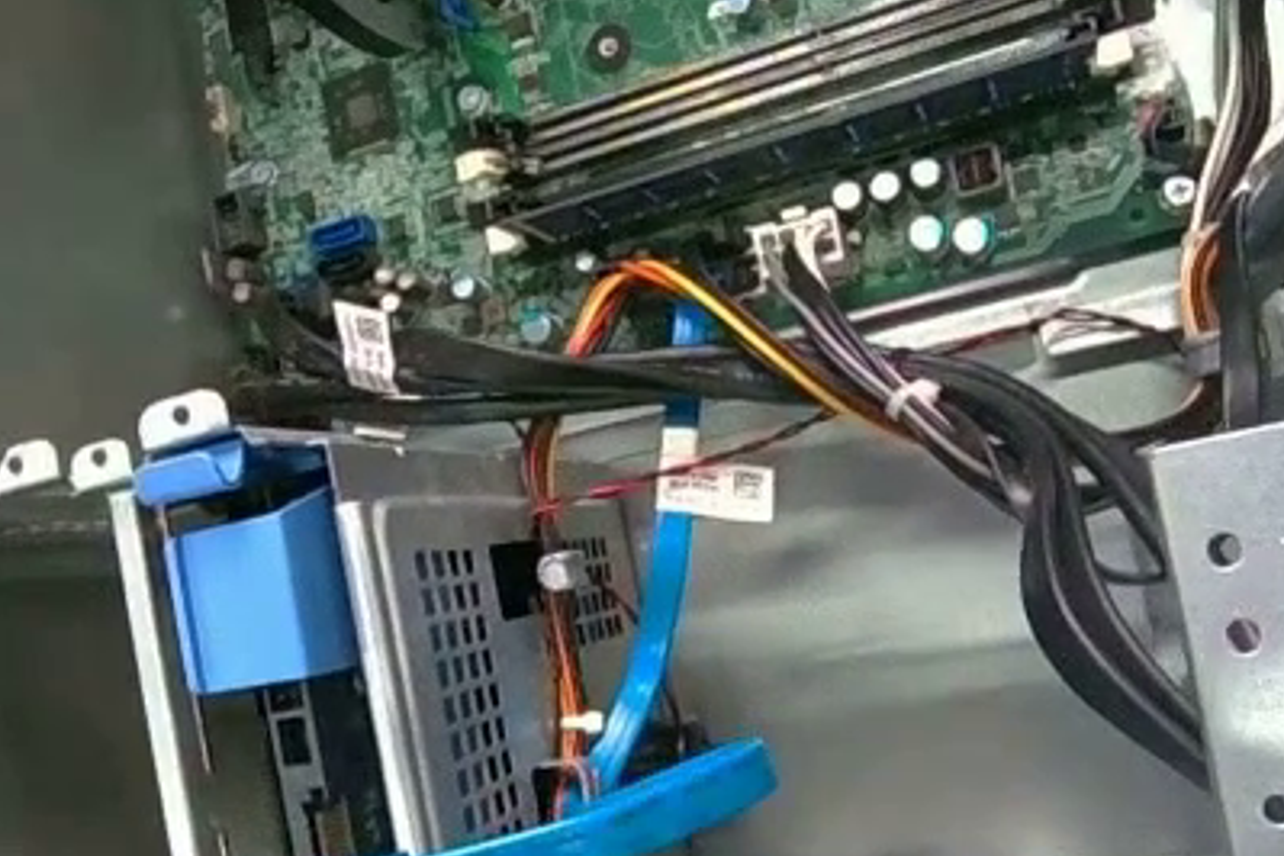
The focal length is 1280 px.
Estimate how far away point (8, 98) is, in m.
0.287
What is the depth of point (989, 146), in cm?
28.4
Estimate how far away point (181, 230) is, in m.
0.346
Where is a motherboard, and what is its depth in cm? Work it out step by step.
Pixel: (548, 11)
Edges: (204, 49), (1156, 49)
Size in pixels = 1156 - 204 = 952 px
Real size ~ 25.2 cm
Distance = focal length * real size / size in pixels = 1280 * 25.2 / 952 = 33.9 cm
